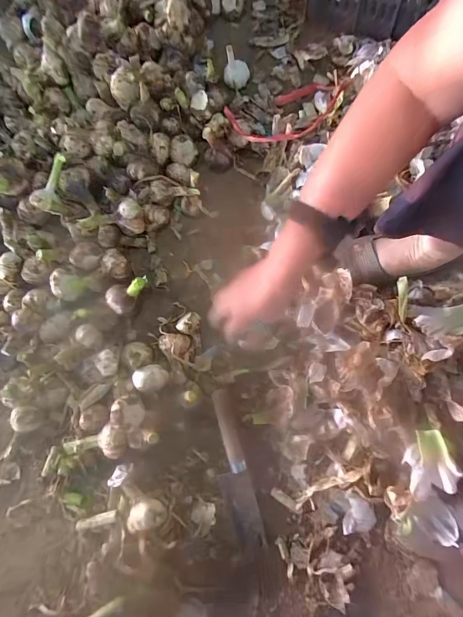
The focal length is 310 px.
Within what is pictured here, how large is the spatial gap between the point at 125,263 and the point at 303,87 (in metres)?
0.495

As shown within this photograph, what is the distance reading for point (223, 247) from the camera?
56.0 cm

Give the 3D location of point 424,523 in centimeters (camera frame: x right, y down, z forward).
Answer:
(26.3, 29.4, 42.5)

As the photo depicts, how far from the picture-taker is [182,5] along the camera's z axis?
557mm

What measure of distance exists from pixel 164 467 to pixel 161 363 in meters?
0.161

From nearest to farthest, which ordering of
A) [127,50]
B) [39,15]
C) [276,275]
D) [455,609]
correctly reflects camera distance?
[276,275] → [455,609] → [127,50] → [39,15]

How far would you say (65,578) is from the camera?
43.7 centimetres

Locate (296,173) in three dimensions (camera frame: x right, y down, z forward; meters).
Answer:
(0.111, -0.232, 0.536)

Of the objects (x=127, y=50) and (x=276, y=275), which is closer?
(x=276, y=275)

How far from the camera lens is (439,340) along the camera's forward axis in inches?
17.57

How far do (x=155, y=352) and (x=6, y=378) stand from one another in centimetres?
26.1

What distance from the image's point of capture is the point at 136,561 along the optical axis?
43.4cm

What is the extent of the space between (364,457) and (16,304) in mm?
605

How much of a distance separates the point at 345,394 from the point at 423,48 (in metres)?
0.406

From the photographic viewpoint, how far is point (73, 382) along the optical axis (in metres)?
0.521

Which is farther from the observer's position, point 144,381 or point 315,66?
point 315,66

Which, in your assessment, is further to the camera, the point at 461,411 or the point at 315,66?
the point at 315,66

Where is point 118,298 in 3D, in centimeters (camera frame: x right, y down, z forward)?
(-18.3, -1.6, 50.4)

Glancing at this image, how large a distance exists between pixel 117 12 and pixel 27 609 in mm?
1049

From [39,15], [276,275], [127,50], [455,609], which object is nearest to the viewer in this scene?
[276,275]

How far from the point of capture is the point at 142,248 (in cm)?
56.5

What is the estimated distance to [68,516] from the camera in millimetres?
458

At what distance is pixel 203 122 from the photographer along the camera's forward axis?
58.2 cm
